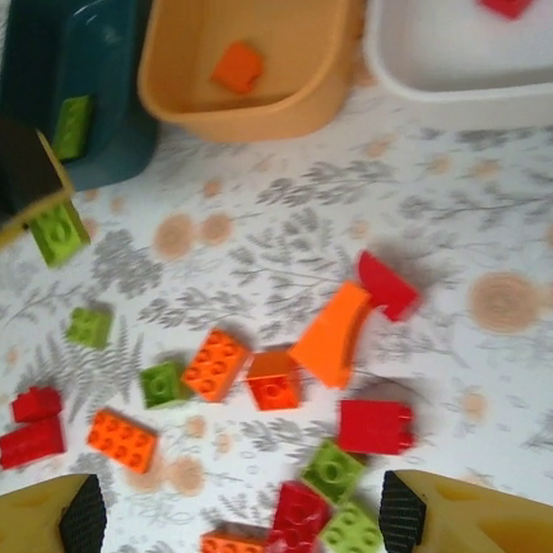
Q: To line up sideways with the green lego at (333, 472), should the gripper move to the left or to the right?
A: right
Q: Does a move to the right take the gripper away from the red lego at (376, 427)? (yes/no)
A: no
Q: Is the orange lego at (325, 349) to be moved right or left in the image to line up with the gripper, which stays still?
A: left
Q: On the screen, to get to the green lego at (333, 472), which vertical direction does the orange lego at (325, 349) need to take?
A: down
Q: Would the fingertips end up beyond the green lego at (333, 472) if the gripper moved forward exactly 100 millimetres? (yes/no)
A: no
